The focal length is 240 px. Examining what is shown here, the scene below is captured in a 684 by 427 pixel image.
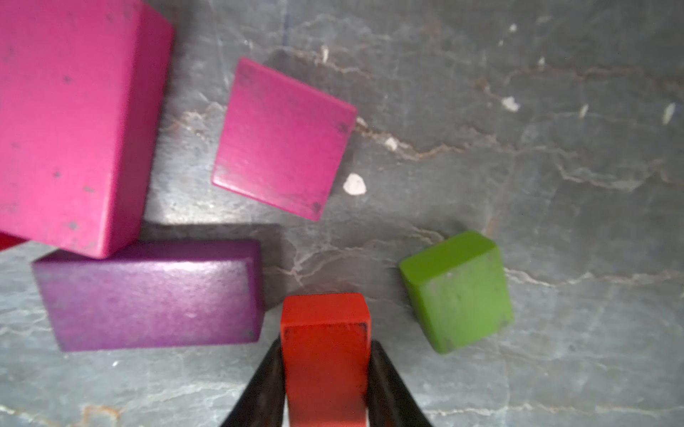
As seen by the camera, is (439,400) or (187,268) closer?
(187,268)

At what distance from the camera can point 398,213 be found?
8.3cm

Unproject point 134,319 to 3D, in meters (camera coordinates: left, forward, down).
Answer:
(0.058, 0.071, 0.029)

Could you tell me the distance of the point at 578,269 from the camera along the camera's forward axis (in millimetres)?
96

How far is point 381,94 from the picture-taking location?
72mm

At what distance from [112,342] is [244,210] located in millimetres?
54

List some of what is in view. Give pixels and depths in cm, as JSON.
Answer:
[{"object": "small red block", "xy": [326, 369], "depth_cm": 8.1}, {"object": "purple block", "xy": [152, 295], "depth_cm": 7.0}]

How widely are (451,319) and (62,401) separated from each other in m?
0.149

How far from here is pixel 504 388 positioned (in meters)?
0.112

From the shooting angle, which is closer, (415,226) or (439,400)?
(415,226)

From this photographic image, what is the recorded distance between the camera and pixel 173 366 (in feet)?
0.304

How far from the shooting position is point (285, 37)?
0.066 meters

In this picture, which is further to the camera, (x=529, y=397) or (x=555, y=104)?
(x=529, y=397)

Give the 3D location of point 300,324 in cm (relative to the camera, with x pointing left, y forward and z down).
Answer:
(0.9, 7.7, 3.3)

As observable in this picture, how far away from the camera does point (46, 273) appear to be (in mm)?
64

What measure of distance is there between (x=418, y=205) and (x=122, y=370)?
12.5 centimetres

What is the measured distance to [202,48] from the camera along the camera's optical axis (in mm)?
66

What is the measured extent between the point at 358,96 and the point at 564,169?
3.03 inches
